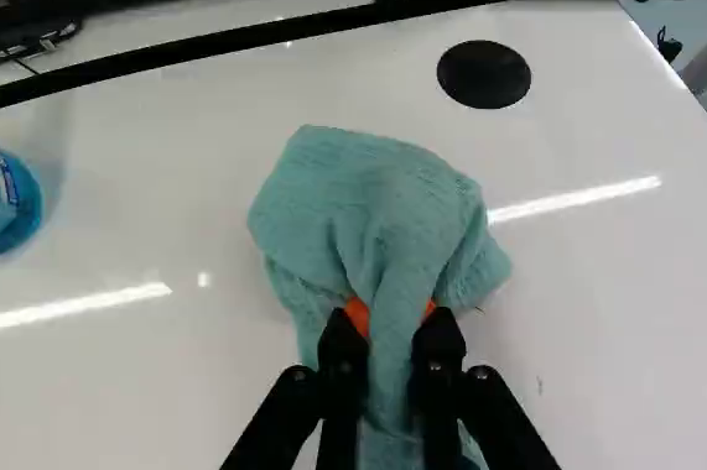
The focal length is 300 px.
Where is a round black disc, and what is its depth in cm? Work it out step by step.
Location: (482, 73)
Edge pixels: (437, 74), (530, 74)
Size in the image = 530 - 437 = 93 px
True size ≈ 9.0 cm
Distance from the camera = focal length · true size / size in the image = 300 · 9.0 / 93 = 29.0 cm
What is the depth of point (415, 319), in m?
0.126
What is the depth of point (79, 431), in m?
0.184
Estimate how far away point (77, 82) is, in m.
0.293
